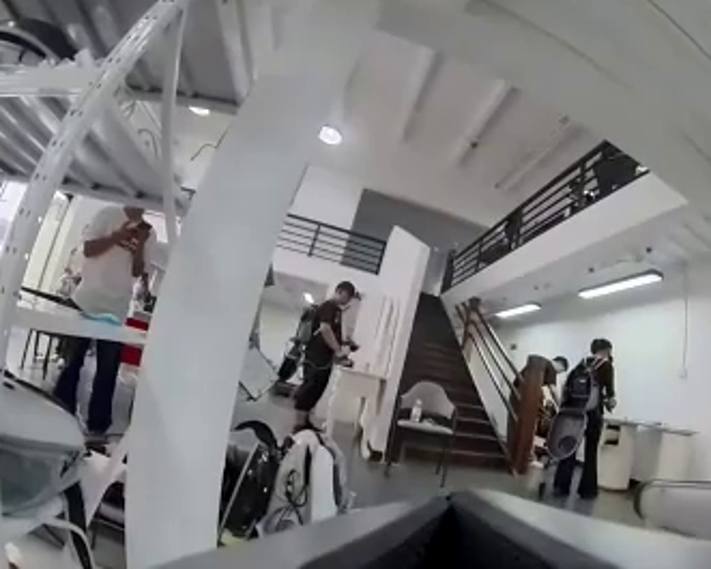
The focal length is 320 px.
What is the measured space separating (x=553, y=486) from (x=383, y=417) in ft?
5.319

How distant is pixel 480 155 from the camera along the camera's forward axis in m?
6.014

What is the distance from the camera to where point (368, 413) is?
8.567ft

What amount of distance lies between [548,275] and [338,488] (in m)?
3.380

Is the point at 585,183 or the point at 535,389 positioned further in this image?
the point at 585,183

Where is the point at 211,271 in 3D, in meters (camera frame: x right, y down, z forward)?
(-0.368, -0.039, 0.842)

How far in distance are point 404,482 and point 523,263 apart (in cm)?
284.2

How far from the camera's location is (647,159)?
1.326 m

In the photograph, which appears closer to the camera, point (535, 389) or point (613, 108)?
point (613, 108)

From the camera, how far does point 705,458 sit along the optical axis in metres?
1.466

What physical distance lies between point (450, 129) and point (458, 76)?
1212 millimetres

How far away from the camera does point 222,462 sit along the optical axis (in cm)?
91.3

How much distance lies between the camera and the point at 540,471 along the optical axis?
99.46 inches

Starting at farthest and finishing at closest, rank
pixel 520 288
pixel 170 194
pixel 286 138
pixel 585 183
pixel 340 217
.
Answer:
1. pixel 340 217
2. pixel 520 288
3. pixel 585 183
4. pixel 286 138
5. pixel 170 194

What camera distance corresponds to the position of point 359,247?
6164 mm

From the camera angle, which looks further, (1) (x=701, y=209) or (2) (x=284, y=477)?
(1) (x=701, y=209)

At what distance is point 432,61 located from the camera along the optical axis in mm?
4457

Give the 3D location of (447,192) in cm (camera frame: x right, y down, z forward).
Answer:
(184.5, -196.4, 656.2)

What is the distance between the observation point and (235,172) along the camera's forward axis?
2.964ft

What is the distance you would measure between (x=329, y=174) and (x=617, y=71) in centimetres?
563.5

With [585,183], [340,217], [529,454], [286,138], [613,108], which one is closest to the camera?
[286,138]

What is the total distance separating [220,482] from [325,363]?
204.8 cm

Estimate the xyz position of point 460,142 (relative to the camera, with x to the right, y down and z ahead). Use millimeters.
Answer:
(1880, -2760, 5859)
